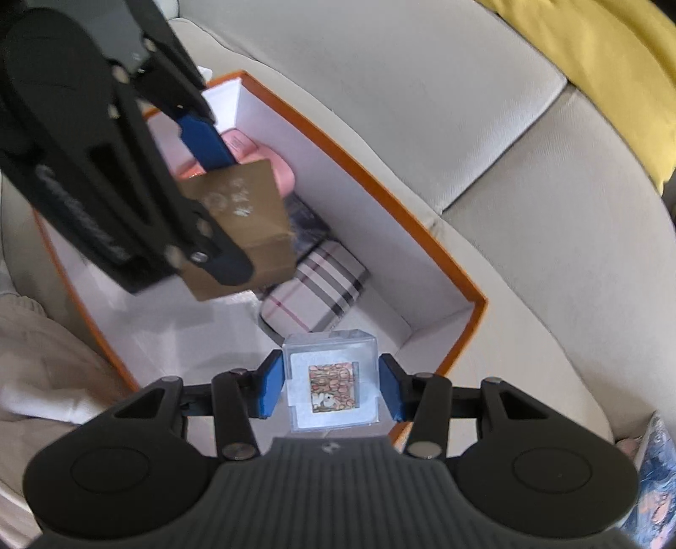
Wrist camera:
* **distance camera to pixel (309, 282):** 0.290 m.
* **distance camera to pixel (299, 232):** 0.304 m.
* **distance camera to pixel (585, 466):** 0.041 m.
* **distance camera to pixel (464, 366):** 0.332 m.
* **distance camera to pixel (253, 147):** 0.286 m.
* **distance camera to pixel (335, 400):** 0.132 m.
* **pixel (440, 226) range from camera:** 0.399 m.
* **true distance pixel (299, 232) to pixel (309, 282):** 0.054 m.
